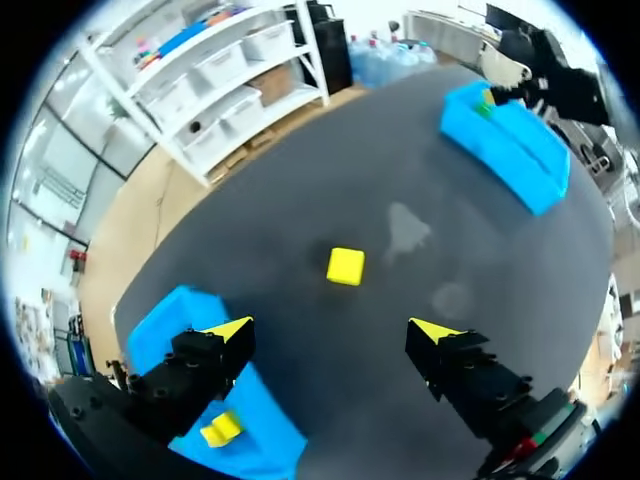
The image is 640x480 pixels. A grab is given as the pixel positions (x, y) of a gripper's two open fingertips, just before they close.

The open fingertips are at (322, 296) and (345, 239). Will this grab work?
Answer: Yes

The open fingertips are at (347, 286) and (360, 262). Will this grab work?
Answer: No

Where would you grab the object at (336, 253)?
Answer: [[323, 266], [372, 273]]

